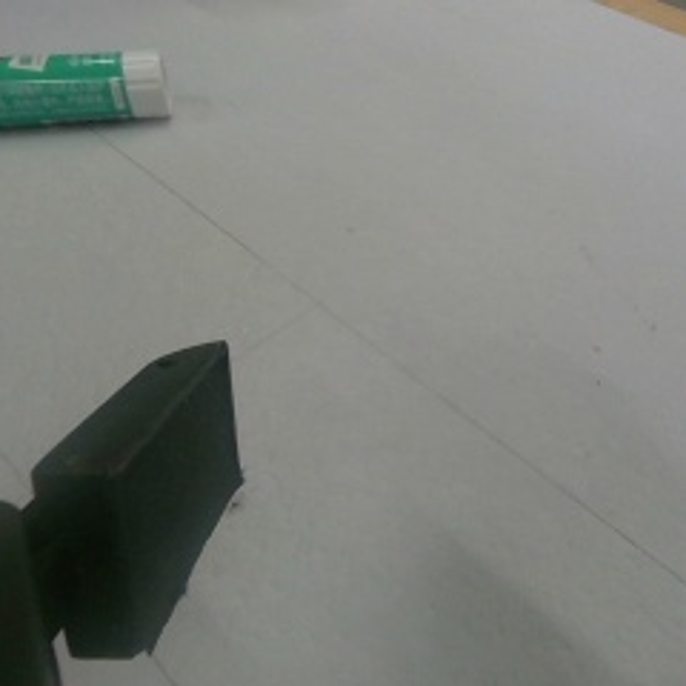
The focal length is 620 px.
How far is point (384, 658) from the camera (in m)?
0.133
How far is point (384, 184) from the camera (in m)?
0.244
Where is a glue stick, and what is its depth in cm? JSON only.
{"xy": [95, 87], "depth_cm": 24.0}
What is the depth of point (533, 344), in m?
0.195
